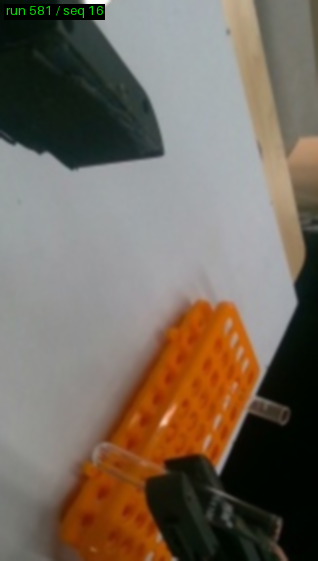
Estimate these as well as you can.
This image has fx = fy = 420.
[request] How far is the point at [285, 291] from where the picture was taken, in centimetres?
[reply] Around 62.3 cm
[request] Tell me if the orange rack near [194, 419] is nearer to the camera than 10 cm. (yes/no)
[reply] No
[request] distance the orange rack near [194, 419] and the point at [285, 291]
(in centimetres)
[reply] Around 31.9 cm
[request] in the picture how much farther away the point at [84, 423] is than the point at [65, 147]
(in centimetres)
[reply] Around 23.6 cm
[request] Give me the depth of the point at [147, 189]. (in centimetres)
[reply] Around 35.5 cm
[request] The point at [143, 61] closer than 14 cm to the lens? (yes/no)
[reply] No
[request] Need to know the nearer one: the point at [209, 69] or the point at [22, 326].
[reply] The point at [22, 326]
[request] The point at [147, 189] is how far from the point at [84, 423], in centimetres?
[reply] Around 19.5 cm
